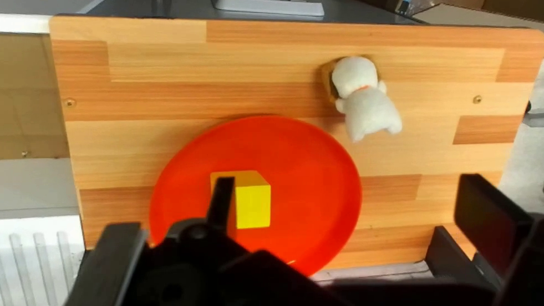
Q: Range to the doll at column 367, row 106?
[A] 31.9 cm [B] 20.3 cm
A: [A] 31.9 cm
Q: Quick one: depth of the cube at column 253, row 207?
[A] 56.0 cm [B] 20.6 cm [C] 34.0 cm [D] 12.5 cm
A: [C] 34.0 cm
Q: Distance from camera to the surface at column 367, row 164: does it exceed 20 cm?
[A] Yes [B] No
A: [A] Yes
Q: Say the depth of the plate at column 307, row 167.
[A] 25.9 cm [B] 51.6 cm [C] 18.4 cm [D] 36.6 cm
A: [D] 36.6 cm
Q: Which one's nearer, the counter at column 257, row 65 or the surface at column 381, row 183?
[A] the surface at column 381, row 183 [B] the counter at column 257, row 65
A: [B] the counter at column 257, row 65
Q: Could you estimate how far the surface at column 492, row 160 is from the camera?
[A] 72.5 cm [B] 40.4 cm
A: [B] 40.4 cm
